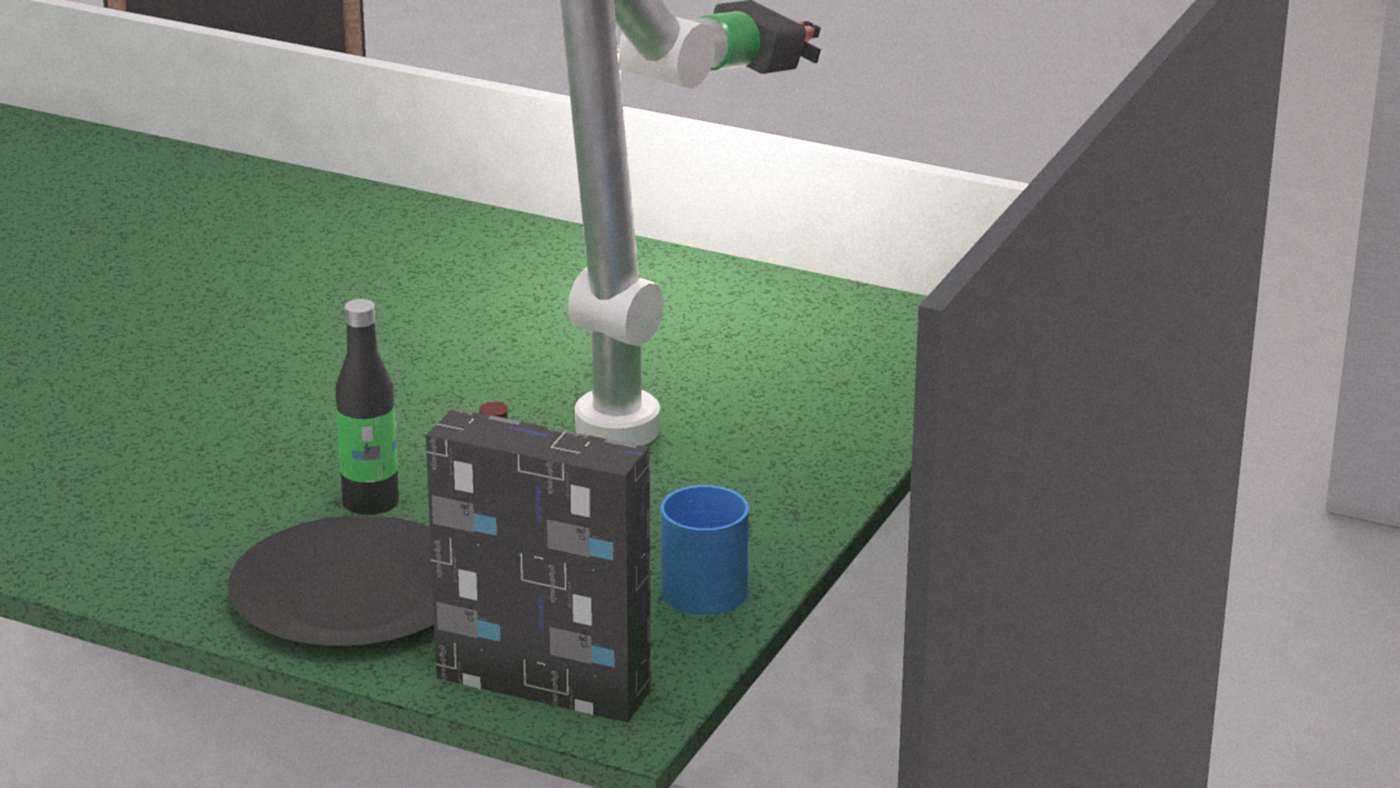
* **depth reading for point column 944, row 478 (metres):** 2.45
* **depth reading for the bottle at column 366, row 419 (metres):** 3.07
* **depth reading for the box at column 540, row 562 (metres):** 2.75
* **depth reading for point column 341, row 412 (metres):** 3.08
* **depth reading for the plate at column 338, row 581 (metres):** 3.00
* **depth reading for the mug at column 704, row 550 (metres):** 2.92
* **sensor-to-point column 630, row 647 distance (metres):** 2.76
